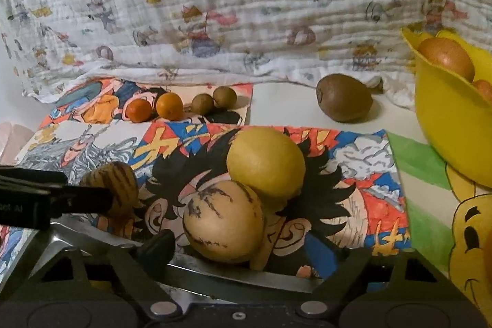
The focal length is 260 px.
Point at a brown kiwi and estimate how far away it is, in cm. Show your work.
Pixel: (223, 94)
Edge pixels: (212, 97), (237, 97)
Size in pixels = 237 - 212 = 25 px
Actual size ~ 2.9 cm
Depth = focal length * actual size / size in pixels = 260 * 2.9 / 25 = 30.2 cm
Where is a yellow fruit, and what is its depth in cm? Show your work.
Pixel: (263, 159)
Edge pixels: (235, 137), (300, 191)
Size in pixels = sqrt((300 - 235)**2 + (191 - 137)**2) = 85 px
Actual size ~ 6.1 cm
Depth = focal length * actual size / size in pixels = 260 * 6.1 / 85 = 18.7 cm
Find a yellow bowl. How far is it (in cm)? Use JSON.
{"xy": [444, 118], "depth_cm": 16.4}
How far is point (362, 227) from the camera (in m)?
0.170
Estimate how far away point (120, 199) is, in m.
0.191
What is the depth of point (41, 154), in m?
0.296
